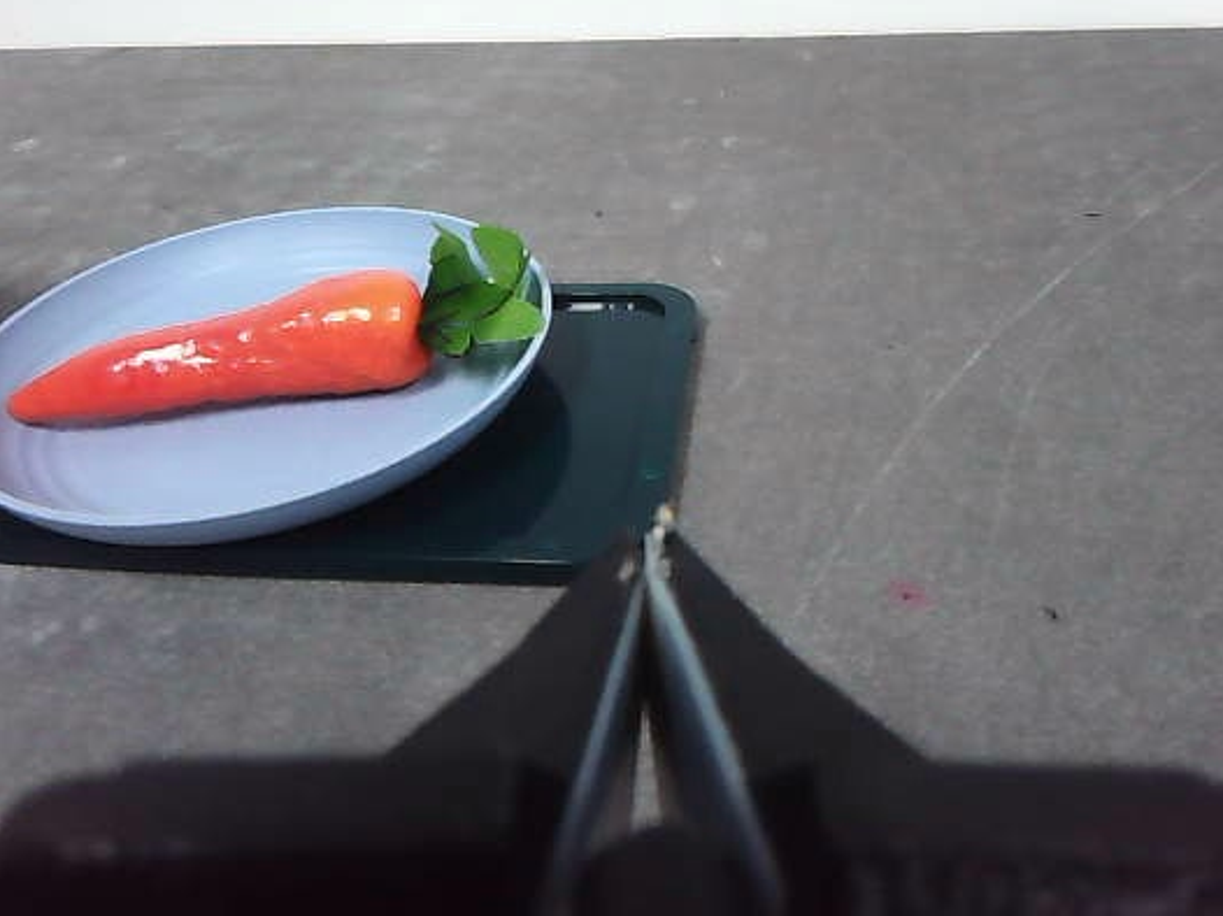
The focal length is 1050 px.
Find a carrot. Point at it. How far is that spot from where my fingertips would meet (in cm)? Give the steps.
Where the fingertips would meet: pixel (654, 606), depth ≈ 12.3 cm
Carrot: pixel (356, 333), depth ≈ 34.6 cm
Forward = object depth - fingertip depth = 34.6 - 12.3 = 22.3 cm
Right of the fingertips ≈ -9.6 cm
Down from the fingertips ≈ -3.7 cm
Straight-line distance = √(forward² + right² + down²) = √(22.3² + (-9.6)² + (-3.7)²) = 24.6 cm
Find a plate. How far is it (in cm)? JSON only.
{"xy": [263, 468], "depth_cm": 33.9}
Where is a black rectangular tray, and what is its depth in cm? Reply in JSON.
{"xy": [573, 468], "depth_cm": 33.4}
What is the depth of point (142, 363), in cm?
34.7
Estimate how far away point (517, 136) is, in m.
0.60
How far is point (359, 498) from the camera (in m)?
0.31
